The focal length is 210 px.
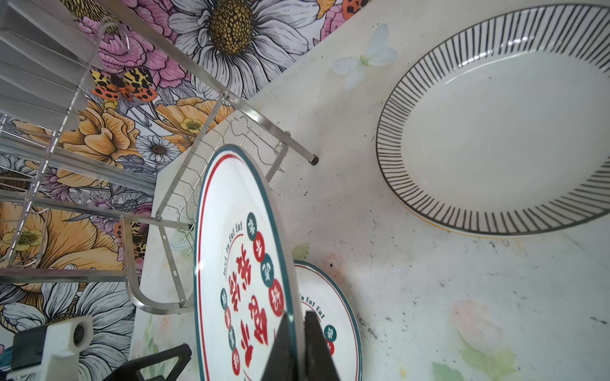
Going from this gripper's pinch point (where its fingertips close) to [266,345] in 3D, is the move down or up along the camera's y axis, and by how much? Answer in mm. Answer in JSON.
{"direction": "down", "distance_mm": 31}

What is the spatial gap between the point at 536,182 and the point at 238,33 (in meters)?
0.50

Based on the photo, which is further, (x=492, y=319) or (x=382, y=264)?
(x=382, y=264)

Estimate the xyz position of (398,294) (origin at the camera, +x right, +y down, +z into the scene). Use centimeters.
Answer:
(11.7, 10.0, 24.9)

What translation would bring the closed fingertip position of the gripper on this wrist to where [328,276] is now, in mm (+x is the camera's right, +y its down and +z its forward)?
(40, 40, 182)

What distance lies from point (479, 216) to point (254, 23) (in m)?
0.47

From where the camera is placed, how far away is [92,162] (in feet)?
2.25

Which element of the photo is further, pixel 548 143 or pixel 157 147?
pixel 157 147

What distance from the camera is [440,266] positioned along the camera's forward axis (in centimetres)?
23.3

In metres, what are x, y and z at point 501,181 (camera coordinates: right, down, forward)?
(0.197, -0.019, 0.207)

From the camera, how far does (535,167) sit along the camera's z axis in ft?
0.63

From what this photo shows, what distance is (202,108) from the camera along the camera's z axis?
0.57 metres

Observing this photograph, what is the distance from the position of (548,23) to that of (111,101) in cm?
75.5

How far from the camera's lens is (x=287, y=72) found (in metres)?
0.48

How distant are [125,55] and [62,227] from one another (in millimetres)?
499

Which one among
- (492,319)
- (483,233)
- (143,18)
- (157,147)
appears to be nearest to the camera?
(483,233)

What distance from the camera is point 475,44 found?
0.738ft

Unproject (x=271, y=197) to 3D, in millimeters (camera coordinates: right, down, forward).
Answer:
(-12, -2, 92)

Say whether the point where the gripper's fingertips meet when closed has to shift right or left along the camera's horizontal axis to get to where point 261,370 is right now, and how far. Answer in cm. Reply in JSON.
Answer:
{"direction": "left", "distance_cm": 2.3}

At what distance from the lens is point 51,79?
0.657 feet

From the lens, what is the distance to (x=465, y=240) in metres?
0.23

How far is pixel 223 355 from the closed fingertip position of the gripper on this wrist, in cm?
13.9

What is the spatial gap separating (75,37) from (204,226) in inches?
7.58

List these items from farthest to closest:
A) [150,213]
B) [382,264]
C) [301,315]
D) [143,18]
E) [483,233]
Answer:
[150,213] → [143,18] → [382,264] → [483,233] → [301,315]

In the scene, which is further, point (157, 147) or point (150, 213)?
point (150, 213)

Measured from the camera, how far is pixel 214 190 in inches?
7.59

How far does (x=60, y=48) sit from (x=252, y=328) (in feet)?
0.93
